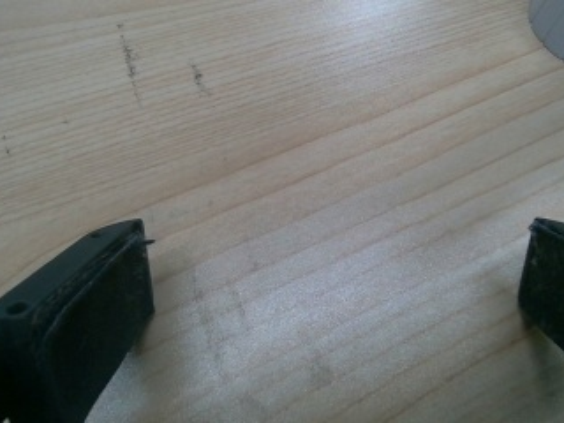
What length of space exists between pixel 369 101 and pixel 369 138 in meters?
0.01

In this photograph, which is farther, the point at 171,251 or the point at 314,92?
the point at 314,92

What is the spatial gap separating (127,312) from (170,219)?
0.04 metres

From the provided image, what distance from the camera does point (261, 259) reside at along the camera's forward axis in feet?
0.33

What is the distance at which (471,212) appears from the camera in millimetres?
105

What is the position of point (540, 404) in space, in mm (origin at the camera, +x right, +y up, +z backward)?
(58, -43, -83)

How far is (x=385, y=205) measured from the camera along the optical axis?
107mm

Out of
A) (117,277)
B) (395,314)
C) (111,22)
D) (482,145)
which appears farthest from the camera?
(111,22)

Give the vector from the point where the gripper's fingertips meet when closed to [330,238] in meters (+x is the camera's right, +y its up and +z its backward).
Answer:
(0.000, 0.000, 0.010)

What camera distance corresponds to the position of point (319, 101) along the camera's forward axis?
12.5 cm

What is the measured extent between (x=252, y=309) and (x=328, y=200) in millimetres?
37

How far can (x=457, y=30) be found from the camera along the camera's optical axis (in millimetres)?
138

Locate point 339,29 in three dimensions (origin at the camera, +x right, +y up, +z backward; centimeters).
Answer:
(2.1, 6.8, -14.1)

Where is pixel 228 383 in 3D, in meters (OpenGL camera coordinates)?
(-0.012, -0.040, -0.088)

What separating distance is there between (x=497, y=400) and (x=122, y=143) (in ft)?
0.40

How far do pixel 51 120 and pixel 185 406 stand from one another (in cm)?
9.9

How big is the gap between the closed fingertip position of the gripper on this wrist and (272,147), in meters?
0.03

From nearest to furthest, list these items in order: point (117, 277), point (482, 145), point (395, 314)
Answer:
point (117, 277) → point (395, 314) → point (482, 145)

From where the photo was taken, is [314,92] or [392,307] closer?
[392,307]

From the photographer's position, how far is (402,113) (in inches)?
4.79

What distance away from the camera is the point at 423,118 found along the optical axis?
120mm

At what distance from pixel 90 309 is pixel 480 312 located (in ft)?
0.28

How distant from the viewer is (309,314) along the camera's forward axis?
0.310 ft

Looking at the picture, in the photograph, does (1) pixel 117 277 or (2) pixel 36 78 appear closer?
(1) pixel 117 277

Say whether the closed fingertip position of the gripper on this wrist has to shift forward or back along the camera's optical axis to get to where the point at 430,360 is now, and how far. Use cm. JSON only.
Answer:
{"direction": "back", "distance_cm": 2.5}

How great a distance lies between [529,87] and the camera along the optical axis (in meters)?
0.12

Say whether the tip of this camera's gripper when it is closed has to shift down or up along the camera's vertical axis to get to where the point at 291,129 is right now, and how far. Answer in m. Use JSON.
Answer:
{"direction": "up", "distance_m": 0.033}
